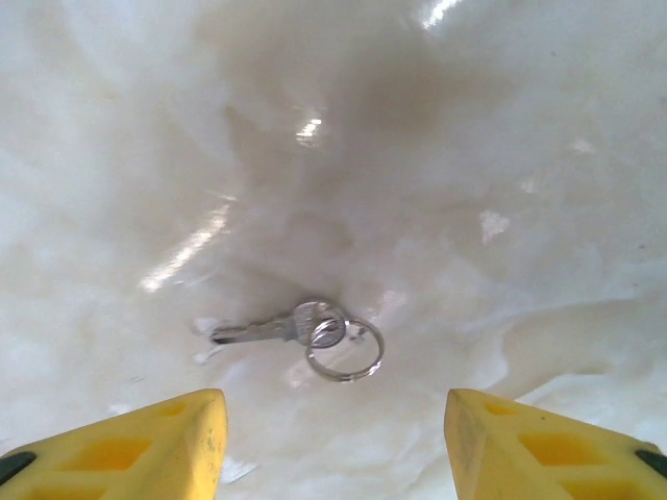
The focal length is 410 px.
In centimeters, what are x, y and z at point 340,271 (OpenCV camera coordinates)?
(0.2, 0.5, 10.9)

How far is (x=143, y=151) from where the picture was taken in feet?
0.33

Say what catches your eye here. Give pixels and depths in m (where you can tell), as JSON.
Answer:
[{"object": "key", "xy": [273, 327], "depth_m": 0.117}, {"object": "thin wire split ring", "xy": [344, 378]}]

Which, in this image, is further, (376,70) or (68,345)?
(68,345)

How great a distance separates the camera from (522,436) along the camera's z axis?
70mm

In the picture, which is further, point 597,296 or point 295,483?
point 295,483

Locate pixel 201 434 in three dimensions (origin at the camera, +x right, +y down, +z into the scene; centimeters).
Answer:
(-2.5, 3.4, 7.7)

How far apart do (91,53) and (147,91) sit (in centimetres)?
1.4

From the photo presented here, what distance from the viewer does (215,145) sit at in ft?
0.32

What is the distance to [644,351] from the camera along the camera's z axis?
114 mm

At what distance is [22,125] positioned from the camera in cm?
9.9

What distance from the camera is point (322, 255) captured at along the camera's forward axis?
10.8 centimetres

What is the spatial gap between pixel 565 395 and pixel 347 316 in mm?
70

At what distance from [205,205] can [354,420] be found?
0.08 metres

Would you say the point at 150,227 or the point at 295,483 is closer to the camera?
the point at 150,227

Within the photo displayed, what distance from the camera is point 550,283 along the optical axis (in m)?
0.11

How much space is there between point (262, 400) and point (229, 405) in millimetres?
11

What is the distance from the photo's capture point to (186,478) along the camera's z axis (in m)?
0.07
